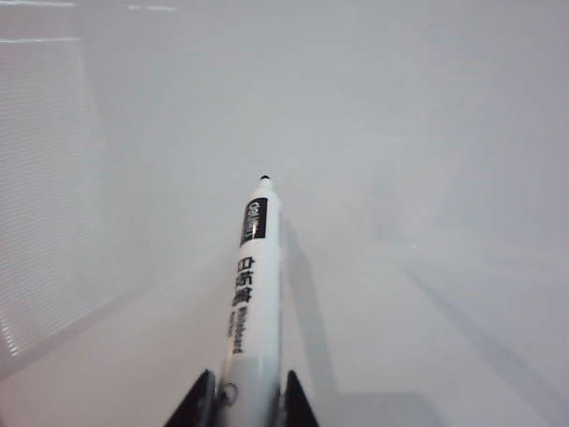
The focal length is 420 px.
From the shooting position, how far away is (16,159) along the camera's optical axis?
39.3 cm

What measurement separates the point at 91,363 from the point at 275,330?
0.395 metres

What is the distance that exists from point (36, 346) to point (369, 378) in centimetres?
40.6

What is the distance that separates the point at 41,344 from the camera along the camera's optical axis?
48.0 cm

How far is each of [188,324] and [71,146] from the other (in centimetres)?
20.1

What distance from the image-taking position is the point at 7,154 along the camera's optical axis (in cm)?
39.1

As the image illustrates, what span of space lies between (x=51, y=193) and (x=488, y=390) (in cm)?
39.8

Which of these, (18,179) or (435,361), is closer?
(435,361)

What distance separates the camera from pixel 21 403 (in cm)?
52.3

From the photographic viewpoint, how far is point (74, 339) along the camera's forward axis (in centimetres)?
44.5

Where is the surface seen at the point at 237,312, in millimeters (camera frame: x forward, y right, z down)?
(122, -14, 28)

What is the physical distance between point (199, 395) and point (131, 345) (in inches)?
13.47

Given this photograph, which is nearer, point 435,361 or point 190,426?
point 190,426

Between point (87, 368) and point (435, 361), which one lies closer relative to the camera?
point (435, 361)

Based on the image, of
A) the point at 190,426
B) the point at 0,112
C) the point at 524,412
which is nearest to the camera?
the point at 190,426

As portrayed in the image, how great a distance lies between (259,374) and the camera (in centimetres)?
10.4

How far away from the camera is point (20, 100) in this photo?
37.7 cm

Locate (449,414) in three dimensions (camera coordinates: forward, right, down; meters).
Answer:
(0.238, 0.092, 0.112)

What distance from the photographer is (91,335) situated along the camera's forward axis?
1.408ft

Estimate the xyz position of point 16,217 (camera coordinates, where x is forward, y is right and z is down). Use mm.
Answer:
(417, -259, 4)

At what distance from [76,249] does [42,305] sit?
0.082m

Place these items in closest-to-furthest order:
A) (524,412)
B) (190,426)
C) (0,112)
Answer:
1. (190,426)
2. (524,412)
3. (0,112)

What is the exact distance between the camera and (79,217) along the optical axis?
0.426 meters
